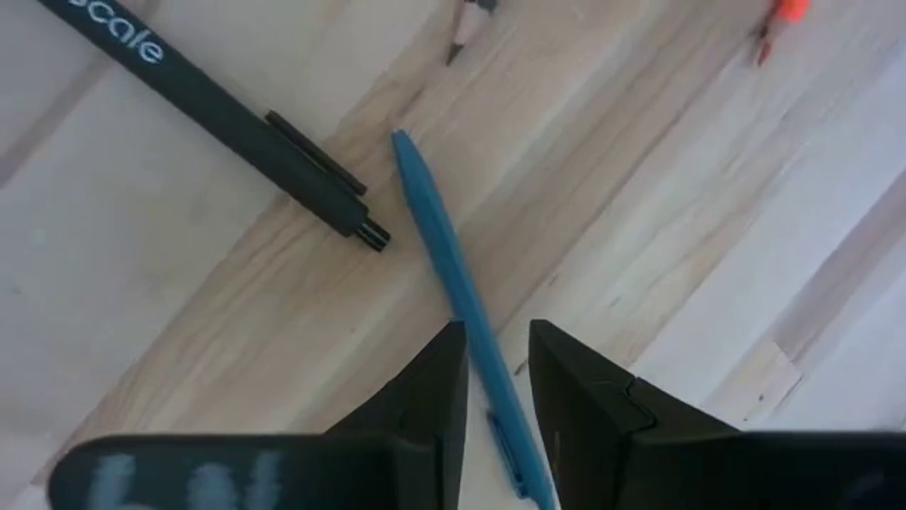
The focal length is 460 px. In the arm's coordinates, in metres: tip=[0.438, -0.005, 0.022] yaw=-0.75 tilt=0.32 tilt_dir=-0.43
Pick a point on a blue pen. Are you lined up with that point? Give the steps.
Blue pen: pixel (460, 308)
Where the gripper would land: (462, 296)
Gap right in the image ≈ 0.000 m
Gap up in the image ≈ -0.004 m
Image right, in the arm's axes = (cos(yaw), sin(yaw)) = (cos(-0.75), sin(-0.75)) = (0.732, -0.682)
Image up, in the arm's axes = (-sin(yaw), cos(yaw)) = (0.682, 0.732)
Move = gap right * image right + gap up * image up = 0.000 * (0.732, -0.682) + (-0.004) * (0.682, 0.732) = (-0.003, -0.003) m
New position = tip + move = (0.438, -0.005) + (-0.003, -0.003) = (0.435, -0.008) m
Distance to move = sqrt((-0.003)^2 + (-0.003)^2) = 0.004 m
Lined up (within 0.02 m)? 0.004 < 0.02, so yes
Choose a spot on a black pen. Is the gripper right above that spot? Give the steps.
Black pen: pixel (214, 102)
Where the gripper would land: (462, 296)
Gap right in the image ≈ -0.059 m
Gap up in the image ≈ 0.053 m
Image right, in the arm's axes = (cos(yaw), sin(yaw)) = (cos(-0.75), sin(-0.75)) = (0.732, -0.682)
Image up, in the arm's axes = (-sin(yaw), cos(yaw)) = (0.682, 0.732)
Move = gap right * image right + gap up * image up = -0.059 * (0.732, -0.682) + 0.053 * (0.682, 0.732) = (-0.007, 0.079) m
New position = tip + move = (0.438, -0.005) + (-0.007, 0.079) = (0.431, 0.074) m
Distance to move = sqrt((-0.007)^2 + 0.079^2) = 0.079 m
Lined up (within 0.02 m)? 0.079 >= 0.02, so no
